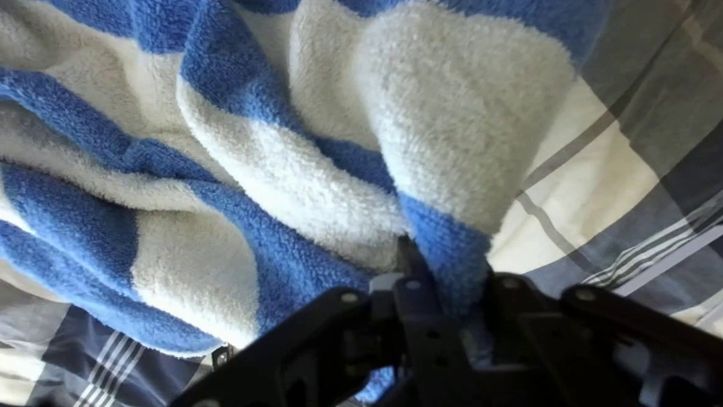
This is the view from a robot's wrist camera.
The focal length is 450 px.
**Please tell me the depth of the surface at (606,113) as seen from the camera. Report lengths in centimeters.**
Approximately 31.2 cm.

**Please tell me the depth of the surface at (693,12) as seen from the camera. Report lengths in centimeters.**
Approximately 29.0 cm.

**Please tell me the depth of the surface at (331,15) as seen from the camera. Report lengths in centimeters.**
Approximately 16.2 cm.

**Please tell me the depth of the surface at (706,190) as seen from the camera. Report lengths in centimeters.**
Approximately 35.2 cm.

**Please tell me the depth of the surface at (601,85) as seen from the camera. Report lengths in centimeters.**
Approximately 30.1 cm.

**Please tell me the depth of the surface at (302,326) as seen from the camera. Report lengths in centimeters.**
Approximately 10.7 cm.

